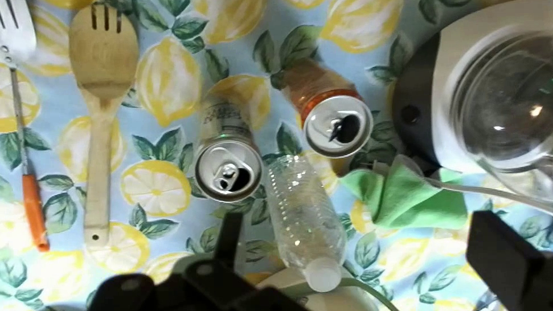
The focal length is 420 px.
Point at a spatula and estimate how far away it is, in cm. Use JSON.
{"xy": [104, 45], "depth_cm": 40.7}
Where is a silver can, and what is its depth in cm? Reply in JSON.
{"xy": [228, 166], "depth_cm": 32.4}
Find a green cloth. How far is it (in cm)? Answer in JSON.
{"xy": [408, 204], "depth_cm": 48.8}
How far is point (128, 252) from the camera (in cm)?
52.3
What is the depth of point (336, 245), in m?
0.35
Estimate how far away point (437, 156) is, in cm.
48.1
